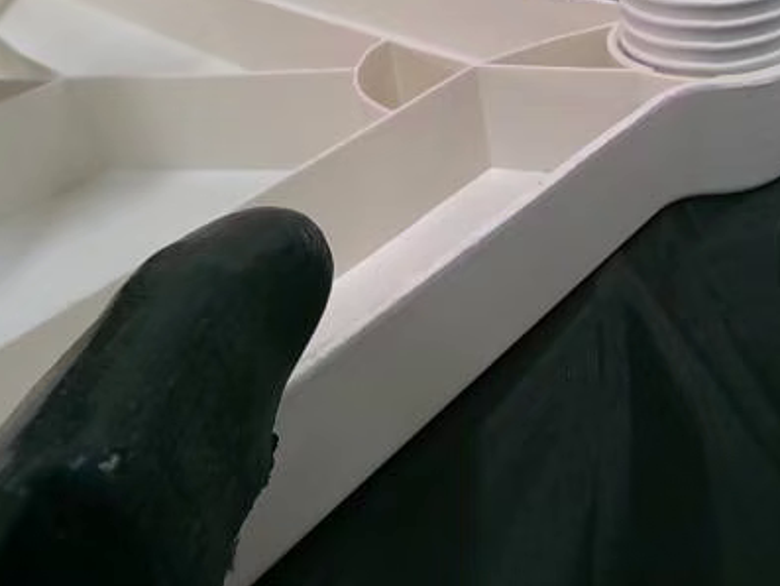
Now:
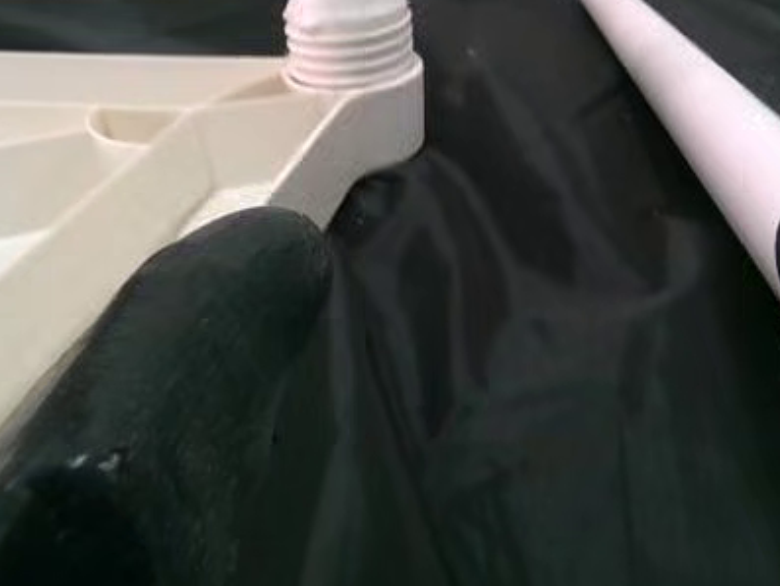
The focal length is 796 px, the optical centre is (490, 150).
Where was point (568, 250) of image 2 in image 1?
out of view
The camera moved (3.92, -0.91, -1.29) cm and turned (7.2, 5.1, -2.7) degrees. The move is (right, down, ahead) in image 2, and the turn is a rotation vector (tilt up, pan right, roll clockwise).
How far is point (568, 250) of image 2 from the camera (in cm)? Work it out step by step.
Match in image 1: out of view, so can't triangulate
Depth ≈ 24.0 cm
